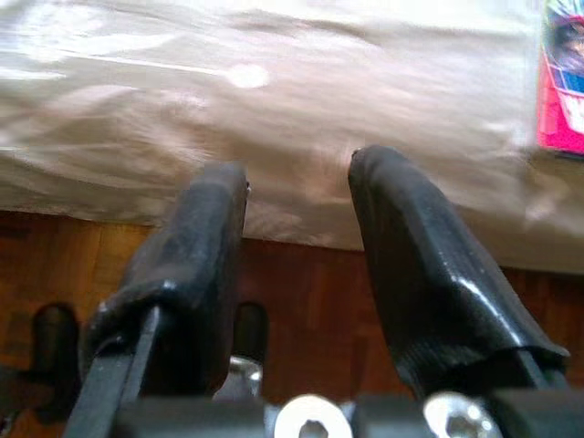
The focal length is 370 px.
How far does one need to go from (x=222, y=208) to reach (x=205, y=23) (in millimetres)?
287

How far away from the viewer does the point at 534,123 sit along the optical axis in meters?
0.299

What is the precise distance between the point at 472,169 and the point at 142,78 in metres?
0.286

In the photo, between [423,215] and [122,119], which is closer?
[423,215]

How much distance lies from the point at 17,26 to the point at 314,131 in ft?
0.847

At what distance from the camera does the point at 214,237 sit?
0.063 m

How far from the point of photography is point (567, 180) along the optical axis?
31.1cm

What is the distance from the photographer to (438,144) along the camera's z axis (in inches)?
11.94

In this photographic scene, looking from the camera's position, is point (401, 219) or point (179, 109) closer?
point (401, 219)

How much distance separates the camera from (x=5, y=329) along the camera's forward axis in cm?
68.5

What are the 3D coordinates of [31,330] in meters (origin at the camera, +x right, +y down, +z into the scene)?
(-0.489, 0.214, 0.685)

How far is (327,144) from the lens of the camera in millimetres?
306

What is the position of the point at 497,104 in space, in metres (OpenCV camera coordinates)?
(0.172, -0.094, 0.298)

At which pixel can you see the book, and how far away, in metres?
(561,82), 0.297 metres

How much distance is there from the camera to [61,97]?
300 mm

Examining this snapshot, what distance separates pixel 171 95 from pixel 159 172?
7.6cm

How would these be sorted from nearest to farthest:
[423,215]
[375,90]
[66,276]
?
[423,215], [375,90], [66,276]

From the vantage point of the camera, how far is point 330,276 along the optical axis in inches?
28.24
